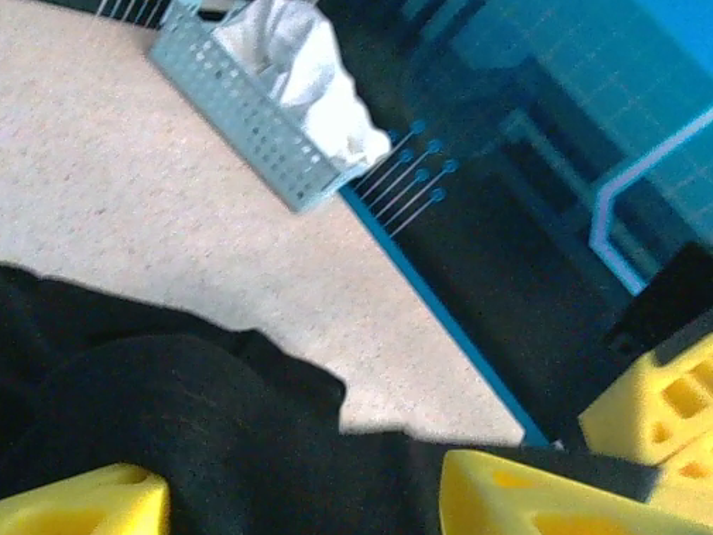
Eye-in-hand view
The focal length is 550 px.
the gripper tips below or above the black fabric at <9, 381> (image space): below
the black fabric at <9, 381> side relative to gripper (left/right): left
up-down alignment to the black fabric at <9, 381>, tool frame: 88 mm down
